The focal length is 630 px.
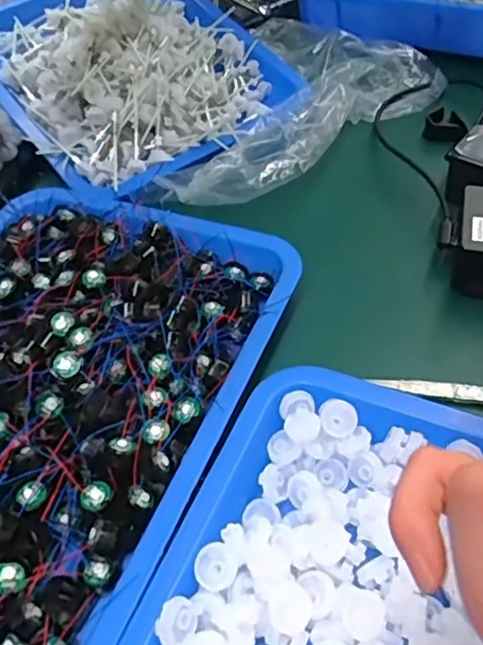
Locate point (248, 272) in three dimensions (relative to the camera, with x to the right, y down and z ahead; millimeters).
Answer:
(6, -38, 472)

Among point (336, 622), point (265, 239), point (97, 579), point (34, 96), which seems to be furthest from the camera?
point (34, 96)

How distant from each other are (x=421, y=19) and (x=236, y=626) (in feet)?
2.000

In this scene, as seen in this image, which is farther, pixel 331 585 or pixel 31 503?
pixel 31 503

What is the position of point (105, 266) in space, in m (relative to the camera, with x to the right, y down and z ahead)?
(-0.093, -0.040, 0.440)

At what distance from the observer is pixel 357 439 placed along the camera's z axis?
368 millimetres

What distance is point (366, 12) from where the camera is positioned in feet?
2.193

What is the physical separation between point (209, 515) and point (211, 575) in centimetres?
3.3

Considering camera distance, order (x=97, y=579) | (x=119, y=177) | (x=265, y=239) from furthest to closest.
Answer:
(x=119, y=177), (x=265, y=239), (x=97, y=579)

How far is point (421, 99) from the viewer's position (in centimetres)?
61.5

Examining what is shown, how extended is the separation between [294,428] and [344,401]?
0.033 metres

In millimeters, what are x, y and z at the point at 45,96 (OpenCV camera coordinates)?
(-184, -214, 587)

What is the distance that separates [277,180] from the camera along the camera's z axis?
535 mm

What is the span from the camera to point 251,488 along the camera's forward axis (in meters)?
0.367

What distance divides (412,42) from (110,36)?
0.340 meters

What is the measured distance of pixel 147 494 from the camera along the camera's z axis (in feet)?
1.176

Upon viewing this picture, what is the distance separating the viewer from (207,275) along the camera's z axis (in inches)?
17.39

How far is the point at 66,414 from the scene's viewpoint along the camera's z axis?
1.252 ft

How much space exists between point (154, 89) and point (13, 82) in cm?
16.4

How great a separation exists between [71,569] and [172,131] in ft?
1.188

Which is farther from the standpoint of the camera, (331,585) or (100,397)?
(100,397)

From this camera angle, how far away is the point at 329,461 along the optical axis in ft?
1.219

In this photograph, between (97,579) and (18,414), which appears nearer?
(97,579)
